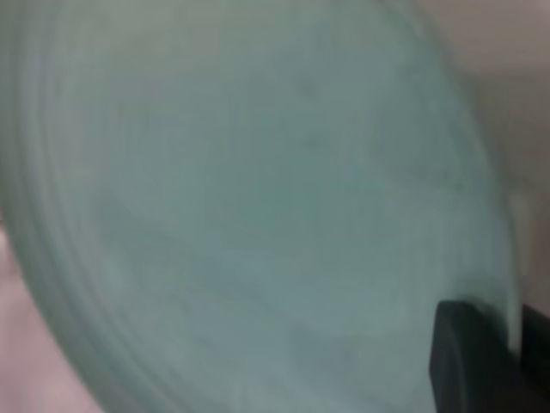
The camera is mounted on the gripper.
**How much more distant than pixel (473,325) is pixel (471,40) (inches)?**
1.1

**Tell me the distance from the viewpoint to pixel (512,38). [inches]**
5.2

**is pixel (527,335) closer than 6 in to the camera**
Yes.

